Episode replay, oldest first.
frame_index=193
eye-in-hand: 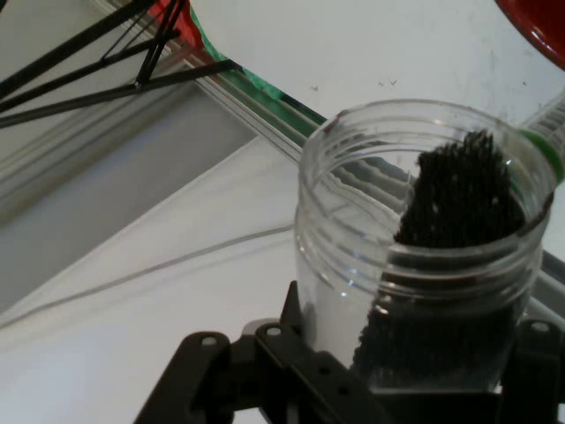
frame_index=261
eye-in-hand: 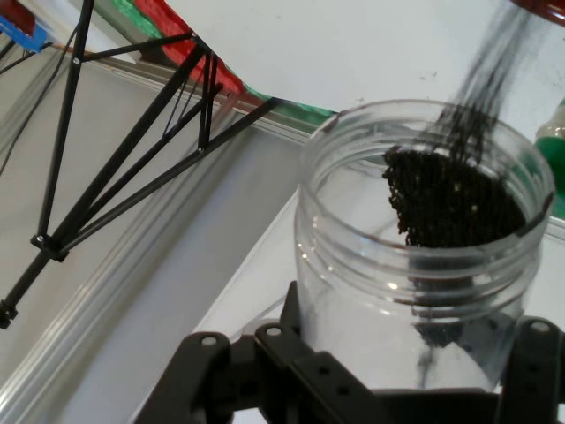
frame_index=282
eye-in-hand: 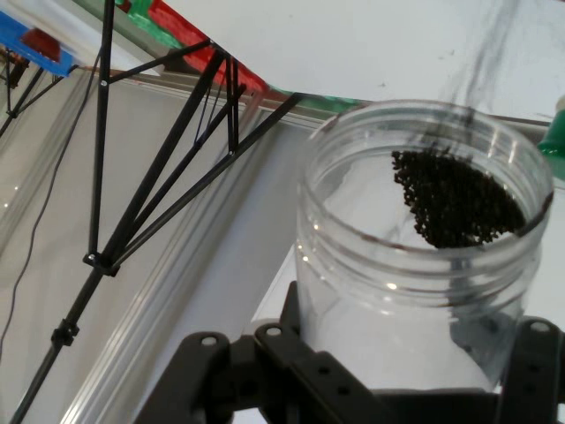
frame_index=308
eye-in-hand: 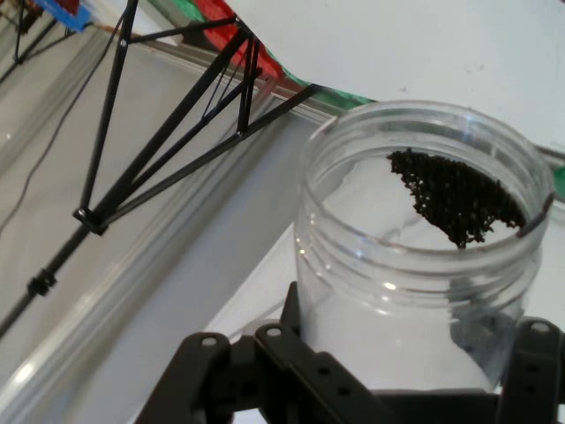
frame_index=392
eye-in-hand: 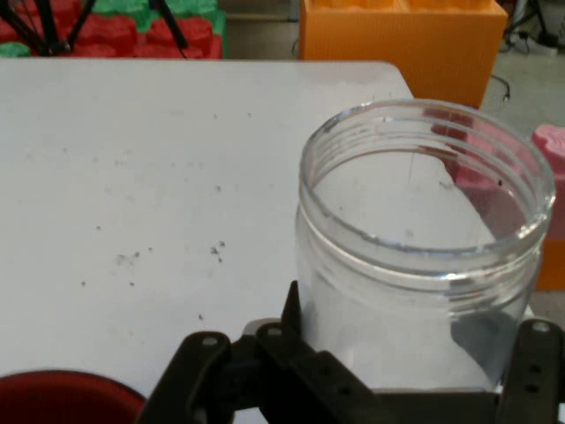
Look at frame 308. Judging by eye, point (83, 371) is 112.3 centimetres from the camera.
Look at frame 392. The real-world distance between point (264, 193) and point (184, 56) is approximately 49.0 centimetres.
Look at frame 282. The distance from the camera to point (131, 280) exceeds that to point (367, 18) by 86.5 centimetres.
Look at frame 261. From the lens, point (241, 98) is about 110.9 centimetres away.
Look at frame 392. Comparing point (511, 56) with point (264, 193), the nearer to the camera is point (264, 193).
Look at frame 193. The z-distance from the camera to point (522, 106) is 33.6 centimetres.
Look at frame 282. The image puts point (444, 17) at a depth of 39.3 centimetres.
